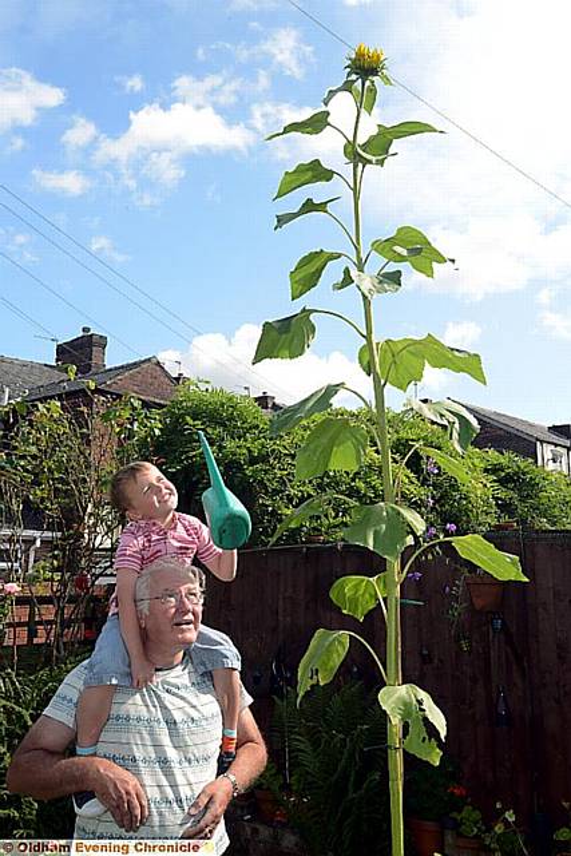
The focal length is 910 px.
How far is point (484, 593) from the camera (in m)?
3.990
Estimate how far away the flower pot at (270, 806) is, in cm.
450.4
